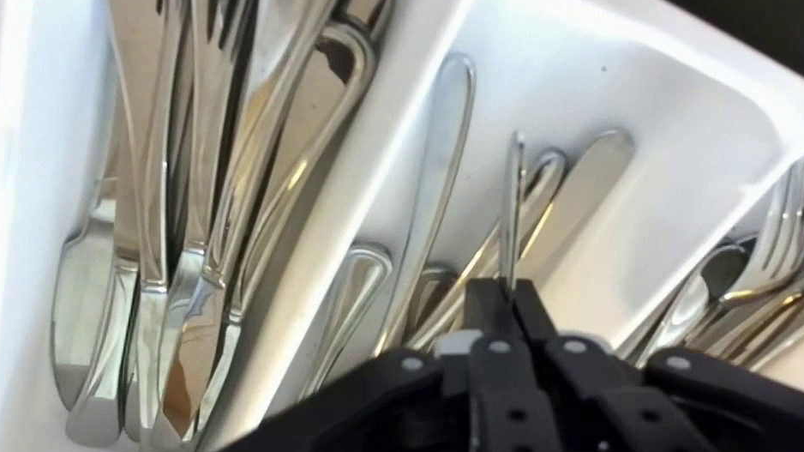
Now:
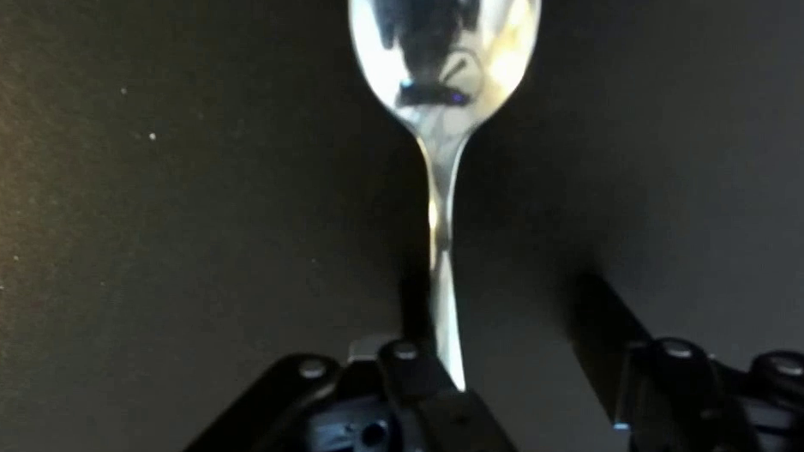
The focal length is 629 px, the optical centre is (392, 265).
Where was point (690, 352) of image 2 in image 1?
on the gripper
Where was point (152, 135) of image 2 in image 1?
out of view
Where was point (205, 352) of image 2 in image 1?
out of view
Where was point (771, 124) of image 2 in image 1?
out of view
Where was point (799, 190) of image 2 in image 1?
out of view
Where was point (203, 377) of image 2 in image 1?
out of view
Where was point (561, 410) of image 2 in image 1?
out of view
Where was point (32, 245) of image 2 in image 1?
out of view
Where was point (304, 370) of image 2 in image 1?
on the gripper
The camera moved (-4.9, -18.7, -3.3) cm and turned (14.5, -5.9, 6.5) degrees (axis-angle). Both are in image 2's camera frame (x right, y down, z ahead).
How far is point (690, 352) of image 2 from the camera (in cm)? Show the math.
Match in image 1: it moves with the camera, so can't triangulate
Estimated depth: about 12.7 cm
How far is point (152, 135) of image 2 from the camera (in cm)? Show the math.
Match in image 1: out of view, so can't triangulate
Estimated depth: about 16.0 cm
